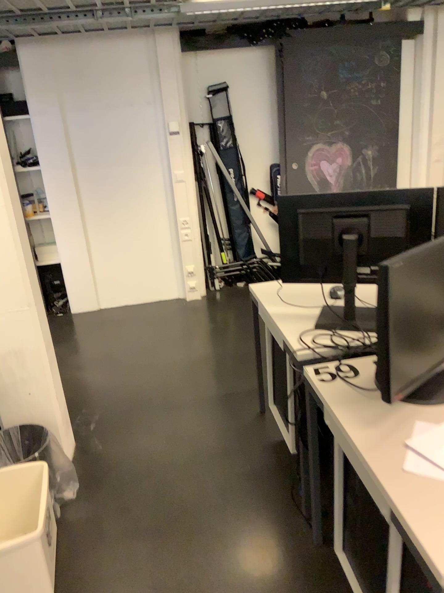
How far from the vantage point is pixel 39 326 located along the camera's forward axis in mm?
2180

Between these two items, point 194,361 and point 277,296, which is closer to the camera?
point 277,296

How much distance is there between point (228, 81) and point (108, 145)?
121 centimetres

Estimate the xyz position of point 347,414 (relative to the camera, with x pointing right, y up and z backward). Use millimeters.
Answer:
(344, -340, -1340)

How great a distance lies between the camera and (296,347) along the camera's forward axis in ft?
5.73

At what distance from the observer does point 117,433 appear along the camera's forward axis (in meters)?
2.58

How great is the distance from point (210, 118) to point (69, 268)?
1805 millimetres

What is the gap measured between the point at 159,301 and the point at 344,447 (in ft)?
10.8

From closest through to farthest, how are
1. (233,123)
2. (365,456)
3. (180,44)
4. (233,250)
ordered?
1. (365,456)
2. (180,44)
3. (233,123)
4. (233,250)

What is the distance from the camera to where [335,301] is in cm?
208

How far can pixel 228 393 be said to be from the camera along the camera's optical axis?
113 inches

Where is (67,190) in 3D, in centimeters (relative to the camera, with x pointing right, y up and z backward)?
(-126, 82, -403)

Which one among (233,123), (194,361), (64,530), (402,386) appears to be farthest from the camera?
(233,123)

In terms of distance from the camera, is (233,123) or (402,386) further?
(233,123)

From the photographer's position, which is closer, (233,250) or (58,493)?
(58,493)

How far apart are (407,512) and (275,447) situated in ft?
4.59

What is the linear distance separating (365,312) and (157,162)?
257 centimetres

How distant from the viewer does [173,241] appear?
4320mm

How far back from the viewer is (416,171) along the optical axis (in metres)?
4.47

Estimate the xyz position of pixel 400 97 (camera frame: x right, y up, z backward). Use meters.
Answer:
(1.56, 1.67, -4.26)

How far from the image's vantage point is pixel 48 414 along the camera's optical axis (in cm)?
224

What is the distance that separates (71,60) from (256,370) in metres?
2.78

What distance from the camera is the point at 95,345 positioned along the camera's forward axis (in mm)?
3670
